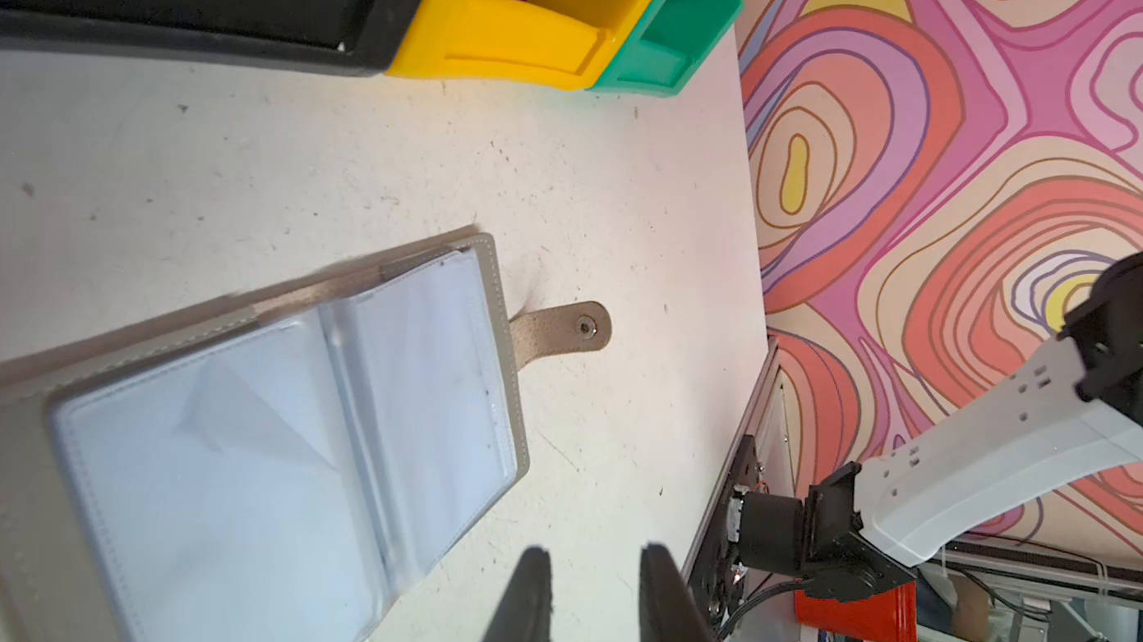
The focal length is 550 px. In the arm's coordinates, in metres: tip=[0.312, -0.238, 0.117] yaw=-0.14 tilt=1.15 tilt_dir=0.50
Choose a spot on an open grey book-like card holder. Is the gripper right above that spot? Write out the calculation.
Open grey book-like card holder: pixel (211, 465)
Where the gripper would land: (252, 501)
Gap right in the picture ≈ -0.011 m
Gap up in the picture ≈ 0.011 m
Picture right, in the arm's axes = (cos(yaw), sin(yaw)) = (cos(-0.14), sin(-0.14)) = (0.990, -0.140)
Picture up, in the arm's axes = (-sin(yaw), cos(yaw)) = (0.140, 0.990)
Move = gap right × picture right + gap up × picture up = -0.011 × (0.990, -0.140) + 0.011 × (0.140, 0.990) = (-0.009, 0.012) m
Target = tip + move = (0.312, -0.238) + (-0.009, 0.012) = (0.303, -0.226) m
Length of the move = √((-0.009)² + 0.012²) = 0.015 m
Lined up (within 0.02 m)? 0.015 < 0.02, so yes
